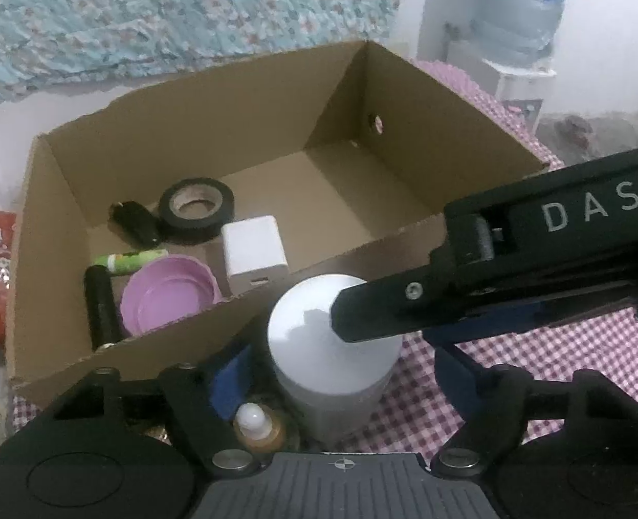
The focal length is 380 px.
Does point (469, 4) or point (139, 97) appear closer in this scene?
point (139, 97)

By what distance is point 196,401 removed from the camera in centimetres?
8.4

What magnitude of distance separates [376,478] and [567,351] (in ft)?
0.804

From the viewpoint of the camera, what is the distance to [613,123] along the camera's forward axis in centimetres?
135.1

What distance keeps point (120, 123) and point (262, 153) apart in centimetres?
13.6

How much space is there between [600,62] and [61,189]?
5.910 ft

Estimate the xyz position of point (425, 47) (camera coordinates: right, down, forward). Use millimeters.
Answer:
(298, -613, 964)

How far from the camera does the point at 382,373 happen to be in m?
0.123

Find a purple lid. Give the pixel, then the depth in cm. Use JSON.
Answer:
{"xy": [168, 297], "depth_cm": 25.4}

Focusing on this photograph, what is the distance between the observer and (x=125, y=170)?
287 mm

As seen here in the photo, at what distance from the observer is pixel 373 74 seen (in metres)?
0.317

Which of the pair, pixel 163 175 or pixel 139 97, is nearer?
pixel 139 97

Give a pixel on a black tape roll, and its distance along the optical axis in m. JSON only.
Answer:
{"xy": [196, 209], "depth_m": 0.311}

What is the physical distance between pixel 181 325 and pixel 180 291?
12.8 centimetres

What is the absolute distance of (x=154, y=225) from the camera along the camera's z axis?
0.295m

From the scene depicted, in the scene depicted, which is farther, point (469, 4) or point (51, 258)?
point (469, 4)

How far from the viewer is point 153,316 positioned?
244 millimetres

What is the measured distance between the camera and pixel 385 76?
302 mm

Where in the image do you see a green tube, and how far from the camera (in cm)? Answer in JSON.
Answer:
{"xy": [132, 261], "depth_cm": 26.4}

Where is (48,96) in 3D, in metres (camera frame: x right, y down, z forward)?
(-0.680, -0.396, 0.716)

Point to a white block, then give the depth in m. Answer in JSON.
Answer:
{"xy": [253, 250], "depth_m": 0.255}
